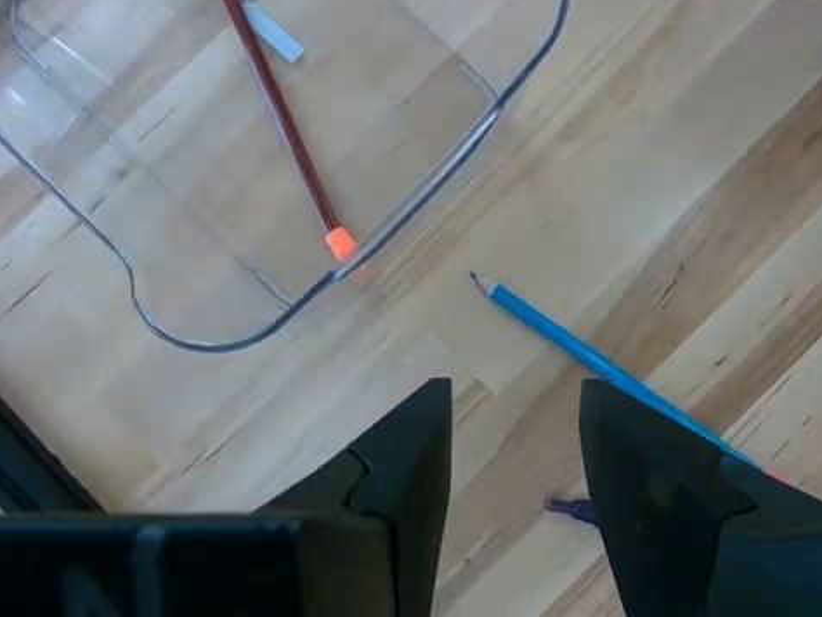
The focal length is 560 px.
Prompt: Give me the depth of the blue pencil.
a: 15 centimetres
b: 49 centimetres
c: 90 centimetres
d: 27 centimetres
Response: d

